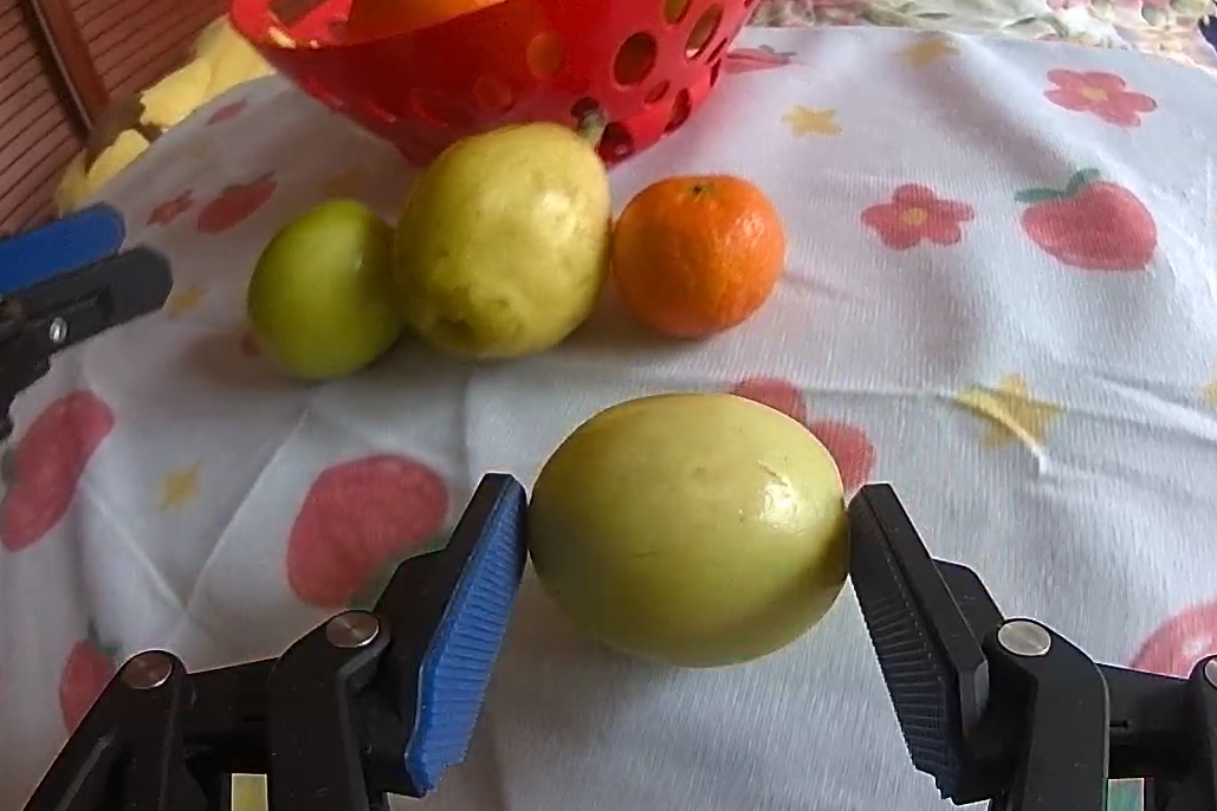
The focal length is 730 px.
Is pulling the yellow plush toy at [221, 60] to the left in the photo a way to move it away from the yellow-green fruit at [688, 524]?
(A) yes
(B) no
-> A
Which way do you tap the small orange at [701, 241], left or right in this view, to close the gap between it and the yellow plush toy at [221, 60]?
(A) left
(B) right
-> A
Suppose the image is mirrored top-to-bottom; is the small orange at [701, 241] then positioned lower in it than the yellow plush toy at [221, 60]?
(A) no
(B) yes
-> A
